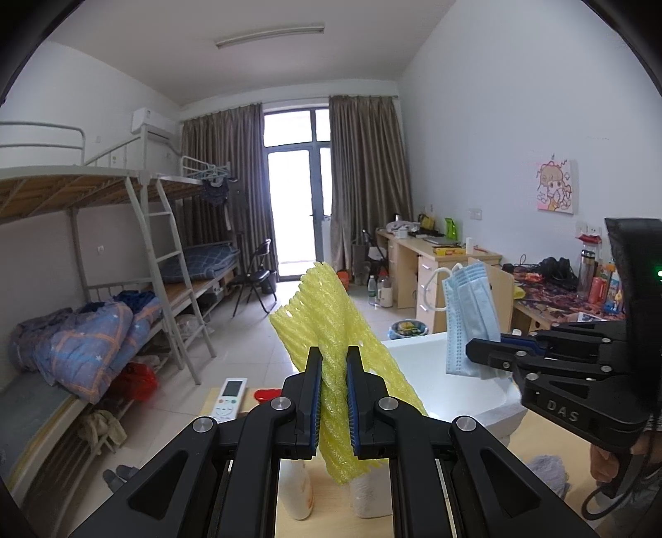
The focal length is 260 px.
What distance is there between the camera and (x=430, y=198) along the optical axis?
2.770 m

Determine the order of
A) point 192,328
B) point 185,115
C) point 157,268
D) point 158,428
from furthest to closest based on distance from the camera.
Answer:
1. point 185,115
2. point 192,328
3. point 157,268
4. point 158,428

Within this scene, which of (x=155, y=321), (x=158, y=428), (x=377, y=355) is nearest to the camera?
(x=377, y=355)

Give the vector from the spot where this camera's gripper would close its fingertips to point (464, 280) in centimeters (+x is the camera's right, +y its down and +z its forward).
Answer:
(10.1, -4.1, 4.7)

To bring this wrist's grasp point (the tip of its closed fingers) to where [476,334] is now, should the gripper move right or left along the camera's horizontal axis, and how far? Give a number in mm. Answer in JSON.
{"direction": "right", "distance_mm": 110}

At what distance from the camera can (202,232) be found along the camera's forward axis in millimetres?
3384

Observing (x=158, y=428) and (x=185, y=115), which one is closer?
(x=158, y=428)

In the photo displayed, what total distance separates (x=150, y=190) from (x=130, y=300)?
40.87 inches

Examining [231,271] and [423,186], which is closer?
[423,186]

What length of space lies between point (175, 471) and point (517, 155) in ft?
6.330

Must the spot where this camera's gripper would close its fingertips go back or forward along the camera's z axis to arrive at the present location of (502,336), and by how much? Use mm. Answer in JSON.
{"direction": "forward", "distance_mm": 26}

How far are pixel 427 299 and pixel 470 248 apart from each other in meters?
0.499

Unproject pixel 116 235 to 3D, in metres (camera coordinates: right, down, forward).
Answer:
(-2.282, -0.560, 1.927)

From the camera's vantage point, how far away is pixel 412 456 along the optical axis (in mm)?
55

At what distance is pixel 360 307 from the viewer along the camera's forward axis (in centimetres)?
276.8

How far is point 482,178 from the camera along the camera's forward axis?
166.2 centimetres

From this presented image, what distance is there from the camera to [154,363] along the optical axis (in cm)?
153.4

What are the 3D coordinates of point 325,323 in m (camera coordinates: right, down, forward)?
(-0.003, 0.017, 0.121)

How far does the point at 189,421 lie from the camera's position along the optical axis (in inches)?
46.25

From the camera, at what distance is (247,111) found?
2.903 metres

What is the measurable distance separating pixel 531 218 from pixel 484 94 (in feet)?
3.515

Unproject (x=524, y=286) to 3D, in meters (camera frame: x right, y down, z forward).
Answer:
(0.867, -0.009, 0.917)

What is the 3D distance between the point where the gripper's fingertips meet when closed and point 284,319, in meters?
0.031

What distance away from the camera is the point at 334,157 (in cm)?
321.1

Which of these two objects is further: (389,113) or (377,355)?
(389,113)

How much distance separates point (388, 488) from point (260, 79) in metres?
4.088

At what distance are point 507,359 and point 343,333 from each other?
11.4cm
